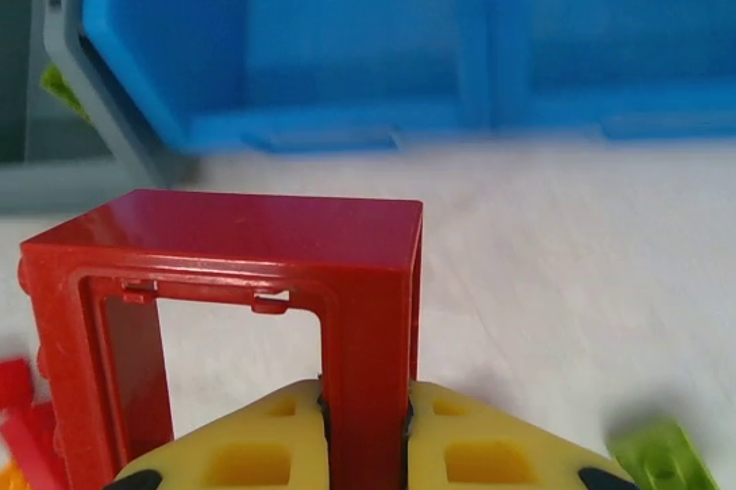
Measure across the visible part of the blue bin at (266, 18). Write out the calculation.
True size: about 15.1 cm
Edge pixels: (84, 20), (489, 20)
Size in pixels = 489 - 84 = 405 px
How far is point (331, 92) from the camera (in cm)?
29.1
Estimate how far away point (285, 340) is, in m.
0.289
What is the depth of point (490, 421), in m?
0.074
